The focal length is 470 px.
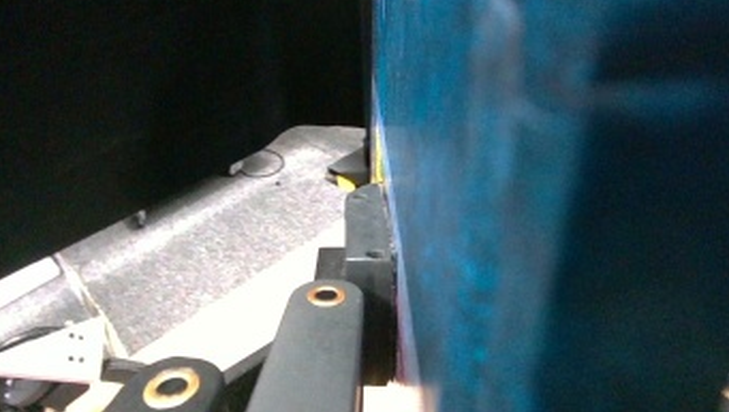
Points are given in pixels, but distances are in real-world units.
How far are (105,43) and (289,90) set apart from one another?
67.7cm

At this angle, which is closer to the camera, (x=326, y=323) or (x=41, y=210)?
(x=326, y=323)

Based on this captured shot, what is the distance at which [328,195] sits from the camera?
1.686 m

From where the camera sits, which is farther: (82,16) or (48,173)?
(48,173)

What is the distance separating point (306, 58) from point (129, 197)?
74.1 centimetres

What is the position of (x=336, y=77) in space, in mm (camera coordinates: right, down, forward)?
(-99, -457, 1639)

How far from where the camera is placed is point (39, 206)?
123.8 centimetres

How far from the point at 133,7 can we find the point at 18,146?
1.470ft

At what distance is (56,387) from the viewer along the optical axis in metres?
0.338

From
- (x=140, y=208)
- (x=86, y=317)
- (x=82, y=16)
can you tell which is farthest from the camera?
(x=140, y=208)

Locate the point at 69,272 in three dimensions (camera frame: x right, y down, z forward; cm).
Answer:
(-93.1, 20.9, 145.8)

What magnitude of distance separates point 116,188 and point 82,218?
12.5cm

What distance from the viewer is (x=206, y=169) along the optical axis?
5.244ft

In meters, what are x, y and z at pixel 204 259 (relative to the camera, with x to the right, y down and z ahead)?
(-0.512, 0.170, 1.485)

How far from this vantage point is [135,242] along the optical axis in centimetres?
157.3

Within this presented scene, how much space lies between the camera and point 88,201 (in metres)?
1.334

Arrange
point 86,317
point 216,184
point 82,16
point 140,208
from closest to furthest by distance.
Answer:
point 82,16 < point 86,317 < point 140,208 < point 216,184

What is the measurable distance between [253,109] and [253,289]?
1176 mm

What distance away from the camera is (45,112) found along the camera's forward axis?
113.5 cm

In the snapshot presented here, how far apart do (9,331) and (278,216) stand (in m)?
0.834

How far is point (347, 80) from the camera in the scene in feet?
5.368

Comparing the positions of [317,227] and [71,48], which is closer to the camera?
[71,48]

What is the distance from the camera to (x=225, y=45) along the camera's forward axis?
1.404 m
